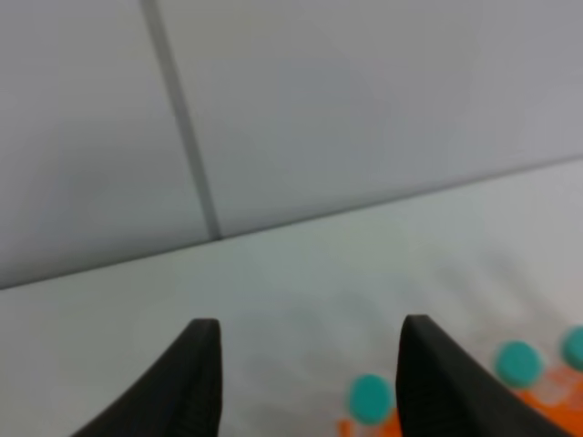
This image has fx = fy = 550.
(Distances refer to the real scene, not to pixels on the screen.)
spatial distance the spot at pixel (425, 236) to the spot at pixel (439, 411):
14 inches
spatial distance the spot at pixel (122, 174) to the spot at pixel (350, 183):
7 inches
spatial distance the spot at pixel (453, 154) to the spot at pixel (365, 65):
5 inches
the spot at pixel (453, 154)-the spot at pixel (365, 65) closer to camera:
the spot at pixel (365, 65)
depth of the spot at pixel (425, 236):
18 inches
